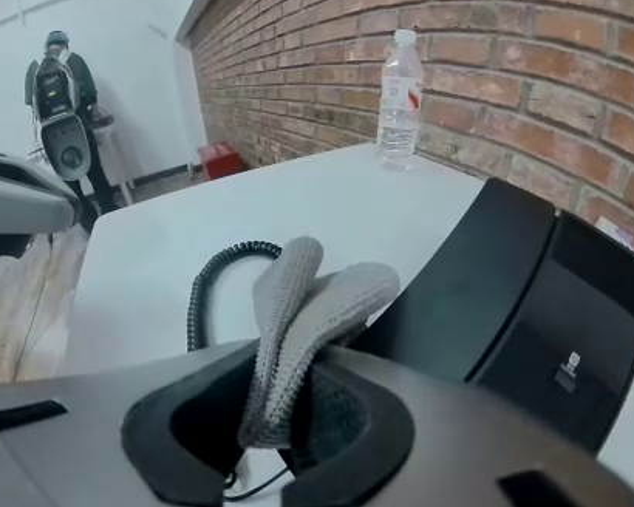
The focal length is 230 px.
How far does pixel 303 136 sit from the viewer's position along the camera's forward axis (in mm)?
765

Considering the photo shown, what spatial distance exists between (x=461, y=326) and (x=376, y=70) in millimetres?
563

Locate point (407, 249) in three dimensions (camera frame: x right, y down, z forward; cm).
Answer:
(9.3, -0.3, 23.9)

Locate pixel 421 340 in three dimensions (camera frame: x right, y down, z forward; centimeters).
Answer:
(4.7, 3.9, 10.1)

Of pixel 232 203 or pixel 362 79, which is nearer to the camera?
pixel 232 203

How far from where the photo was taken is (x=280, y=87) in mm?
743

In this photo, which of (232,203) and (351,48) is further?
(351,48)

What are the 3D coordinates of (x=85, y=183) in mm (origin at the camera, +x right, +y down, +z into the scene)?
(-2404, -686, 1649)

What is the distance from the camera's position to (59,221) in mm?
100

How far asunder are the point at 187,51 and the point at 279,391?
2.735 m

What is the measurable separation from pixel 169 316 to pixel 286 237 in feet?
0.458

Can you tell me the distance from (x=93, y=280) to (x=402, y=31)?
0.527 m

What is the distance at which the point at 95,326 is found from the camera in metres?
0.144

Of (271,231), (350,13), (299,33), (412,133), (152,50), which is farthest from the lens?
(152,50)

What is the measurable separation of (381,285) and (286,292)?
0.049 meters

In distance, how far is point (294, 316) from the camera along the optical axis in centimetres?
9.9

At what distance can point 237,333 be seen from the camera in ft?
0.522

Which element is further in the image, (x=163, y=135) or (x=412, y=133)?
(x=163, y=135)

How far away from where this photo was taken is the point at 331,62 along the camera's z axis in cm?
51.8

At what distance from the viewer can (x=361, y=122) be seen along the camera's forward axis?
54.6 cm

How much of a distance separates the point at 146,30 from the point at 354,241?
2775 mm

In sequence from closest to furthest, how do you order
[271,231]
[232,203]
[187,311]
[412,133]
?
[187,311]
[271,231]
[232,203]
[412,133]

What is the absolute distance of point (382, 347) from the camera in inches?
4.17
